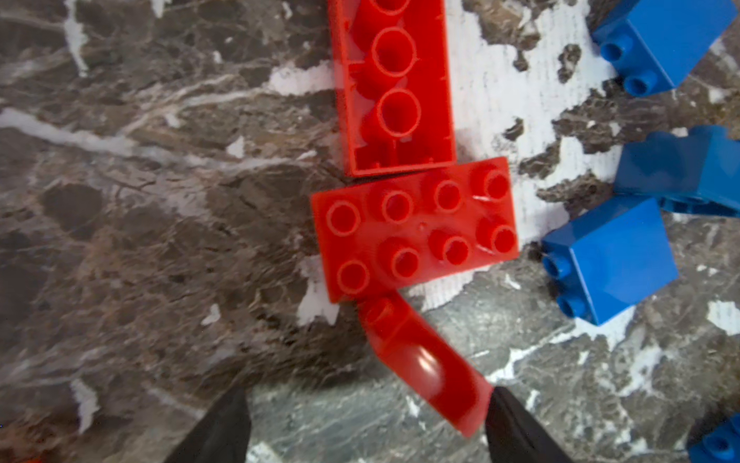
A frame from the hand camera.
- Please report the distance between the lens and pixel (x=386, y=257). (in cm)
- 10.5 cm
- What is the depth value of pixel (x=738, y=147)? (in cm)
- 11.5 cm
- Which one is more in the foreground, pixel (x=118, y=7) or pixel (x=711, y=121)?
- pixel (x=118, y=7)
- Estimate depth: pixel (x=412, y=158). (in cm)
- 10.8 cm
